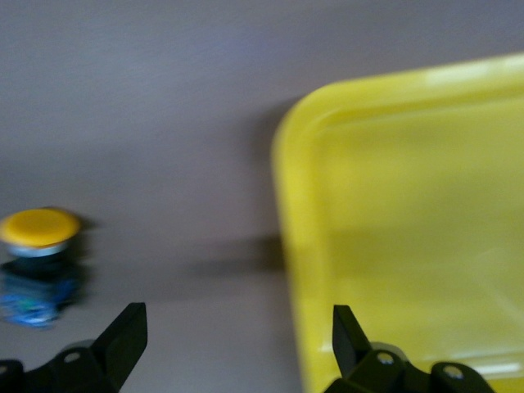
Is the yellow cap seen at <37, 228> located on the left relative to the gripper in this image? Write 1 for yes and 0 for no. 1
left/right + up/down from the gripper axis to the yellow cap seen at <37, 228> Left by 13.0 centimeters, up by 3.6 centimeters.
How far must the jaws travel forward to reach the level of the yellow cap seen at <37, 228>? Approx. 3.7 centimeters.
